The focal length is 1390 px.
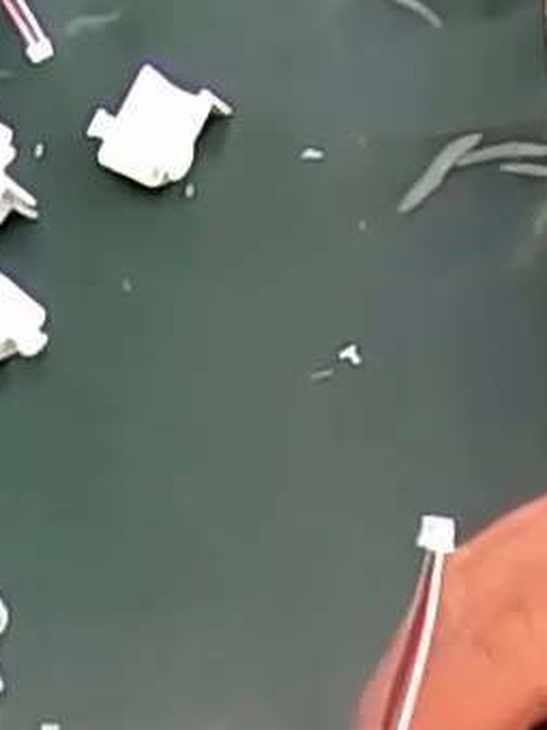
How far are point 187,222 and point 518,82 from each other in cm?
9.6

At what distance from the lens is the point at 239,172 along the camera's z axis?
36.1 cm

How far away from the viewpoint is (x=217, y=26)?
1.264ft

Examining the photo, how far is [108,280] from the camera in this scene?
0.345m

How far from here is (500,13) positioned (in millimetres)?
387

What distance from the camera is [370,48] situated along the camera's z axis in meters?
0.382

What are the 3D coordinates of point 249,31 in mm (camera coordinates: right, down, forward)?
(-7, -94, 385)

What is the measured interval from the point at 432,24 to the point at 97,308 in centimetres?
12.8

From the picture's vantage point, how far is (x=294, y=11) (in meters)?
0.388

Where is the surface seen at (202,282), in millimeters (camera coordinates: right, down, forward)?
(-18, -21, 345)

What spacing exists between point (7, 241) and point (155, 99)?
0.054 m

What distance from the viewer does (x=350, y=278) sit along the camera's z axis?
0.341m

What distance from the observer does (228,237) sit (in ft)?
1.156

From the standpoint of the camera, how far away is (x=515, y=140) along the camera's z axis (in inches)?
14.02

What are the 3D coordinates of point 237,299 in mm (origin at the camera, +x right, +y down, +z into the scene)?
(-9, -16, 342)

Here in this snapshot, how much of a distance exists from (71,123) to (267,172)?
5.6 centimetres
